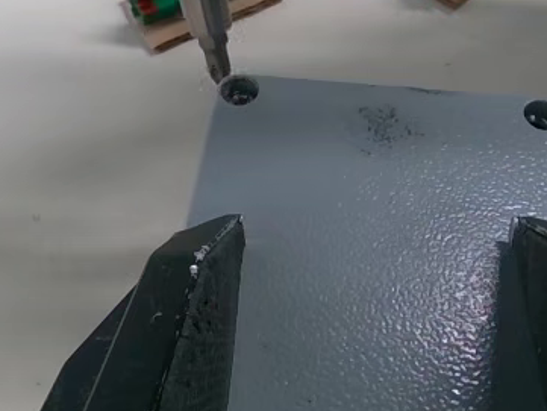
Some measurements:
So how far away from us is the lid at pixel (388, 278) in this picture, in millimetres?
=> 98
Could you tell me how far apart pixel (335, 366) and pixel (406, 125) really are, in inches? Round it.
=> 2
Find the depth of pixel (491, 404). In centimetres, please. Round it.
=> 9
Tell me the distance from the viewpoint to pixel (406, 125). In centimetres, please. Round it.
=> 11
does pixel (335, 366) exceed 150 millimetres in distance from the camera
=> No.
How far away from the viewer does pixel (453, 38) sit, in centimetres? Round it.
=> 21
